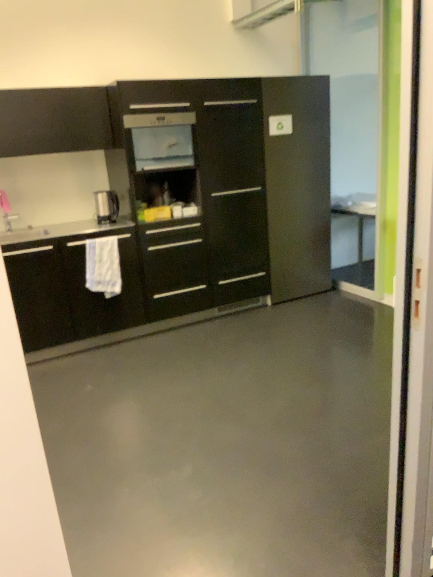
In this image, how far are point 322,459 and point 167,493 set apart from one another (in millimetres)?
710

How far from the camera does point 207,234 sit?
12.7 ft

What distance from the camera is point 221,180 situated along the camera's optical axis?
3812mm

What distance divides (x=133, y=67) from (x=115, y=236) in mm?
1447

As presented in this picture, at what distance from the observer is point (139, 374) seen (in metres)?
3.15

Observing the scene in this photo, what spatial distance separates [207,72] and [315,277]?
2029 millimetres

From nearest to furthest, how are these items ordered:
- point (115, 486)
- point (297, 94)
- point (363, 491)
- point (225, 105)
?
point (363, 491) → point (115, 486) → point (225, 105) → point (297, 94)

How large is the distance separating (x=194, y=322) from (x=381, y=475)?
215 centimetres

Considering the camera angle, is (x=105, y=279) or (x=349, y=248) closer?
(x=105, y=279)

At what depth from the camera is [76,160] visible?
12.7ft

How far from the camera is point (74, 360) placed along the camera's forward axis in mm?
3400

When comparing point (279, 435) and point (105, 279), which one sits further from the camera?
point (105, 279)

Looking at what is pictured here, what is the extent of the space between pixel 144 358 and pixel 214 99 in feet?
6.50

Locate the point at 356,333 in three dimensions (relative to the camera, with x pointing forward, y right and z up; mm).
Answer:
(3506, 1019, -372)

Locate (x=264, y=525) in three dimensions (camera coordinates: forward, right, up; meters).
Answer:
(1.86, 0.19, -0.93)

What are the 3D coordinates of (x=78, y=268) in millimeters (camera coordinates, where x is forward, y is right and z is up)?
(3443, -971, 99)

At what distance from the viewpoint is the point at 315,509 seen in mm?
1906

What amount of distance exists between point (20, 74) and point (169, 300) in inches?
78.4

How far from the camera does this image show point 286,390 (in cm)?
282

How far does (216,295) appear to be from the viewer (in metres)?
4.05

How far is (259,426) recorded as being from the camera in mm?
2488

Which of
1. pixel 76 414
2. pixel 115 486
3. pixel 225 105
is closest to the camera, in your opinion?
pixel 115 486
